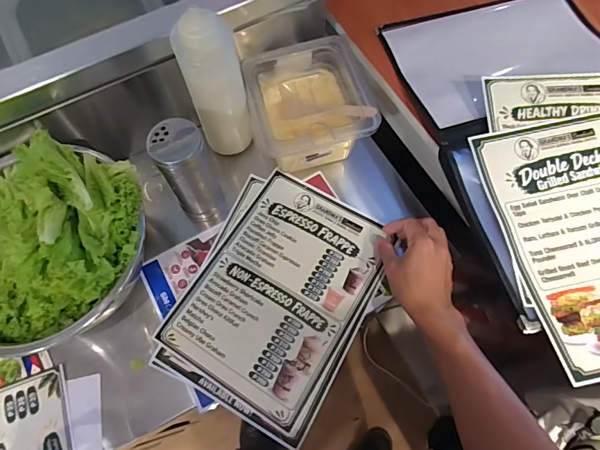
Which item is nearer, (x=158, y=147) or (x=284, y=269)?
(x=158, y=147)

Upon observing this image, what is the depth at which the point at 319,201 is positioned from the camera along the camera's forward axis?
22.98 inches

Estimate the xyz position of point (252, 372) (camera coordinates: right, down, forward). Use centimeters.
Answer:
(-6.0, 18.4, 49.7)

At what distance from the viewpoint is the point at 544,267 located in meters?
0.466

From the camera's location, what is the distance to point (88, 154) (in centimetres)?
48.6

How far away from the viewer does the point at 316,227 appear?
0.571 meters

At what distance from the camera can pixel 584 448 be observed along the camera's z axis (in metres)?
0.572

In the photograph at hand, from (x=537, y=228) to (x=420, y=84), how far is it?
248mm

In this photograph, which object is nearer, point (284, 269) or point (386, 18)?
point (284, 269)

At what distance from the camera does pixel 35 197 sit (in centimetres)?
43.9

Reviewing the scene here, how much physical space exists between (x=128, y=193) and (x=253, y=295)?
20.5 centimetres

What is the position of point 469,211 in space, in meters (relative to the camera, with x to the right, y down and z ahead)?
(0.205, -0.017, 0.497)

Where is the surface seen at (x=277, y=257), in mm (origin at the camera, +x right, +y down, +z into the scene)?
(-33, 45, 554)

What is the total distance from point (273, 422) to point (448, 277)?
268mm

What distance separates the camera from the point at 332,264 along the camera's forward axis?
1.803ft

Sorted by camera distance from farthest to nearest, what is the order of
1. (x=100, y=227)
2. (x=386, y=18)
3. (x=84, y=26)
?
(x=386, y=18) → (x=84, y=26) → (x=100, y=227)

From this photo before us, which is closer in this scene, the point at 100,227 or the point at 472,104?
the point at 100,227

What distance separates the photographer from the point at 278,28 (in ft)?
2.260

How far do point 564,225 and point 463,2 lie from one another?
1.303ft

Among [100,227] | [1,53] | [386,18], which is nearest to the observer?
[100,227]

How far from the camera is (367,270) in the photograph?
54.5 cm

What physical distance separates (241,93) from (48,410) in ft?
1.522

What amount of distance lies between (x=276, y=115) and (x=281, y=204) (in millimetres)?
134
